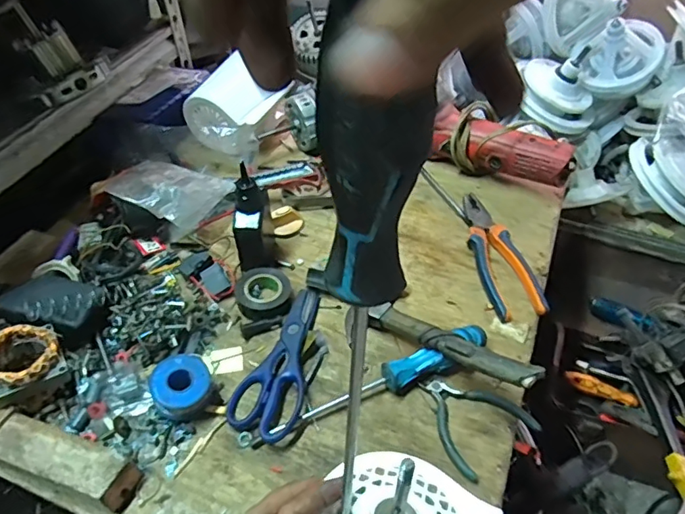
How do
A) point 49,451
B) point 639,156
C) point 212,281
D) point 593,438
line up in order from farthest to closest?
point 639,156 > point 593,438 > point 212,281 > point 49,451

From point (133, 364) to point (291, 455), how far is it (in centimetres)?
18.6

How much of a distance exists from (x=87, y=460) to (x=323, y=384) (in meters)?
0.22

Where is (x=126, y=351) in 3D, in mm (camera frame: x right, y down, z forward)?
(-228, 99, 552)

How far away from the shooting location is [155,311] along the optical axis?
20.97 inches

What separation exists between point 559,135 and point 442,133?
292 mm

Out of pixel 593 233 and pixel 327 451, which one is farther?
pixel 593 233

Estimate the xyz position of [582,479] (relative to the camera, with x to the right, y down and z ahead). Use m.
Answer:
(0.299, 0.277, 0.652)

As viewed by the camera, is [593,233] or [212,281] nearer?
[212,281]

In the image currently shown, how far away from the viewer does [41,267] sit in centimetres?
57.9

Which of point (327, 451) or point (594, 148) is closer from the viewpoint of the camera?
point (327, 451)

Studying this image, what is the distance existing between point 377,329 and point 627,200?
2.040 feet

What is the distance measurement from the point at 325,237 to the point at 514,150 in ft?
0.88

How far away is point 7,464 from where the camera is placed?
444 millimetres

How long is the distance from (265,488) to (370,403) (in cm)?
12.3

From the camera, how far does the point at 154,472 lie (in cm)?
46.8

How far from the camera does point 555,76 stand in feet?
2.92

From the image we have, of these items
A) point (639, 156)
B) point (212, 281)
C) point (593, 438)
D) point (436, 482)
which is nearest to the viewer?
point (436, 482)

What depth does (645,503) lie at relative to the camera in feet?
2.44

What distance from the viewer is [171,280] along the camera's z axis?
61.1 cm

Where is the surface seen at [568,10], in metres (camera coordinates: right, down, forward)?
(0.400, -0.436, 0.923)

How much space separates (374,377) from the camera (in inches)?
20.93

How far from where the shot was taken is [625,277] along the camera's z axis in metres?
0.85
